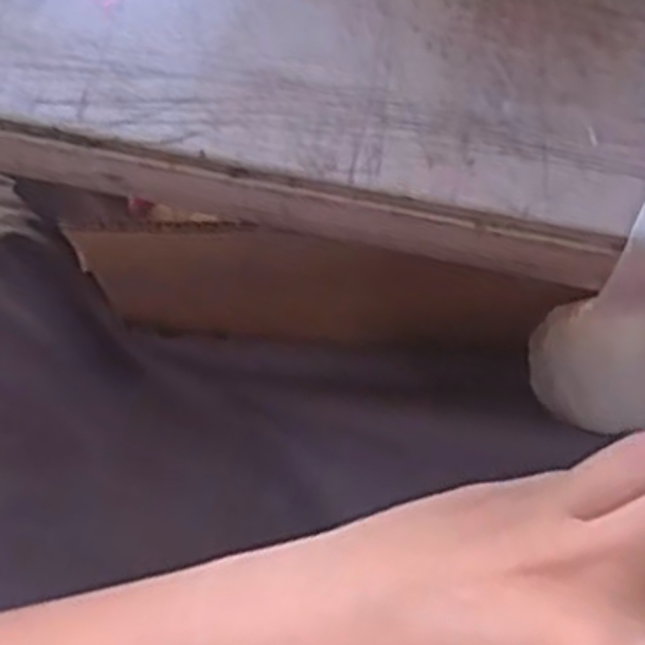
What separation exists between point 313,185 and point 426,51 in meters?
0.06

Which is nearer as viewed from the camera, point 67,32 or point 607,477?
point 607,477

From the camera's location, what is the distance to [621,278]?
0.32m

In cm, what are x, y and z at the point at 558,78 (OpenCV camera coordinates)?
(7.4, -7.7, 31.0)

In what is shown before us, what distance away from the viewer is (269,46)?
1.042ft

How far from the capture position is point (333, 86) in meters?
0.31

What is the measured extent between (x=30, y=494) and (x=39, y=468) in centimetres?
1.1

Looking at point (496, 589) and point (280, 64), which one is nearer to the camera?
point (496, 589)

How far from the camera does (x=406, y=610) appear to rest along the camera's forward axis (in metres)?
0.25

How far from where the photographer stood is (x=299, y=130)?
1.027ft

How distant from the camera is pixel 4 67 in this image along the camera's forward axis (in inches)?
12.66

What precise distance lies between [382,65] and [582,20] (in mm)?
67

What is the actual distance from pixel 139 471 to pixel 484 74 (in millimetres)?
255

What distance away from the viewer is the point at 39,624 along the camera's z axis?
0.29m

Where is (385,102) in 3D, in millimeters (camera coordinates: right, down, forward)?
(20, -70, 313)

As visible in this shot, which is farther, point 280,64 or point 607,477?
point 280,64

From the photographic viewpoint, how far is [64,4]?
326 mm

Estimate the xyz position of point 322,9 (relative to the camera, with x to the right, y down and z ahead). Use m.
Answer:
(0.000, -0.103, 0.320)

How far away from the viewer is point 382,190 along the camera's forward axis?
31.1 cm

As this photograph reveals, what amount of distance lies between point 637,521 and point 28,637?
0.16 meters
